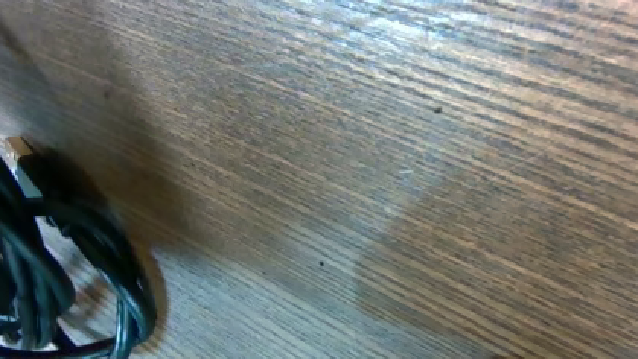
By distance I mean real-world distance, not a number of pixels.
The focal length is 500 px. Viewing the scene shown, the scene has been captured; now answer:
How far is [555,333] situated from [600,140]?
3.4cm

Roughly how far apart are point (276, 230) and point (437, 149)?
0.044m

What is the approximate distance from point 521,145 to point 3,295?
0.492 feet

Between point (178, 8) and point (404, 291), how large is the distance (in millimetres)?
72

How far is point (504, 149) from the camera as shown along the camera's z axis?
73 mm

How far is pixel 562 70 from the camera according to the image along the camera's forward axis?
65mm

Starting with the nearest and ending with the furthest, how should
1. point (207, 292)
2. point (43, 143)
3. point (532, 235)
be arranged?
point (532, 235), point (207, 292), point (43, 143)

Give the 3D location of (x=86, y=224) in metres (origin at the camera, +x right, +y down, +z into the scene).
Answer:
(-0.067, 0.013, 0.151)

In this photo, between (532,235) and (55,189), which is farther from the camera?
(55,189)

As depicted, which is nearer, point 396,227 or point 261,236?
point 396,227

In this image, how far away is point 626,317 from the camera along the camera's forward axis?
0.229 ft

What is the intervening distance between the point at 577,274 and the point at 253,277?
0.075 metres

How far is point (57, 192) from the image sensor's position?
15.9cm

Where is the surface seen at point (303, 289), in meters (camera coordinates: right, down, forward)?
(-0.003, 0.025, 0.112)

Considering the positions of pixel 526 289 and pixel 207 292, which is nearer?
pixel 526 289

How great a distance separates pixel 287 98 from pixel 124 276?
0.290 ft

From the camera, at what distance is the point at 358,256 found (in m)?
0.098

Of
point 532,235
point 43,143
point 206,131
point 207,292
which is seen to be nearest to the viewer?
point 532,235

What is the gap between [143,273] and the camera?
0.152 metres

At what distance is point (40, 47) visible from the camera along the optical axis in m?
0.140

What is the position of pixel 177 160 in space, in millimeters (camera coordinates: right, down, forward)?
(-33, -4, 122)

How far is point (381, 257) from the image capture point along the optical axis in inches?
3.74

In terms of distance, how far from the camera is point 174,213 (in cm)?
13.1
